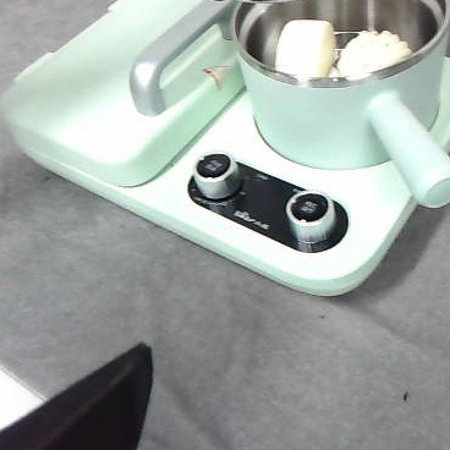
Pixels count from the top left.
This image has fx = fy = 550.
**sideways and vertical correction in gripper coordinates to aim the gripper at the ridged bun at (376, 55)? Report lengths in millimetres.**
It's 54 millimetres right and 44 millimetres up.

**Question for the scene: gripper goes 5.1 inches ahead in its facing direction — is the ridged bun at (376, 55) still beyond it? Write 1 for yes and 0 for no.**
1

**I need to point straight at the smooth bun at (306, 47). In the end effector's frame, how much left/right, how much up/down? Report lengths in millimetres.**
The gripper should go 3 millimetres right and 49 millimetres up.

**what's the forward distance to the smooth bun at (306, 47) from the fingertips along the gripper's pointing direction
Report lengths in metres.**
0.330 metres along the approach axis.

